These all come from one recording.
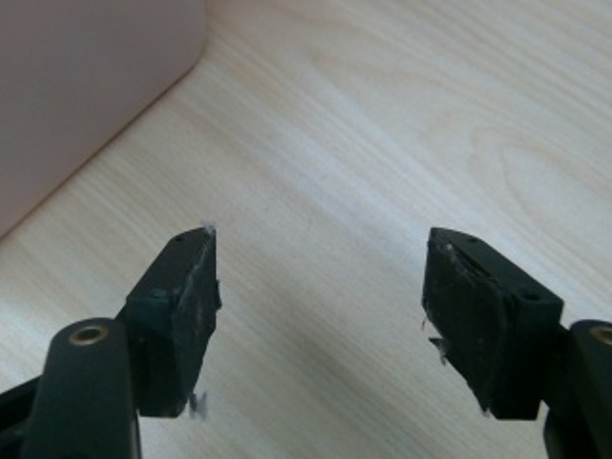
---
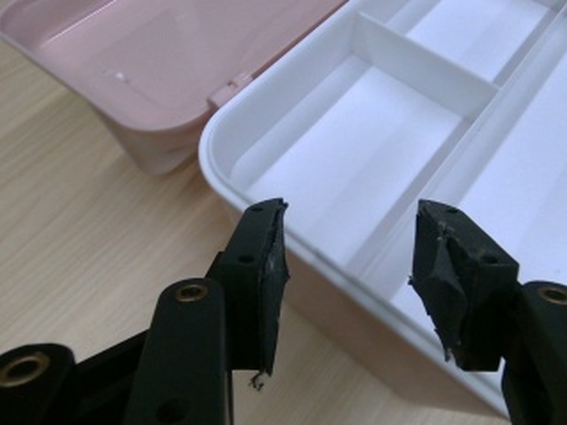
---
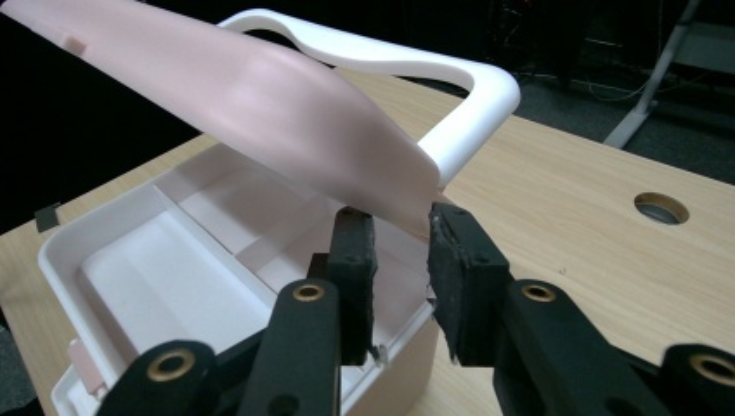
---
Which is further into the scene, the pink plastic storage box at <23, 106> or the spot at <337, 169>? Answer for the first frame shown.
spot at <337, 169>
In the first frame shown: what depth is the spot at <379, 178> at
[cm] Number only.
16.4
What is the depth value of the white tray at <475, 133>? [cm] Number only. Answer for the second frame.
17.3
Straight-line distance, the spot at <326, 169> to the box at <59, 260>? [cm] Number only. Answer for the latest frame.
24.0
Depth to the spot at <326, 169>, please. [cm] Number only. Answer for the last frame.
8.5
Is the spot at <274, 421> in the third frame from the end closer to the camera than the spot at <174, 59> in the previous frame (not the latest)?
Yes.
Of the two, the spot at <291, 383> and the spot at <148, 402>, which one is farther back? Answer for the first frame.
spot at <291, 383>
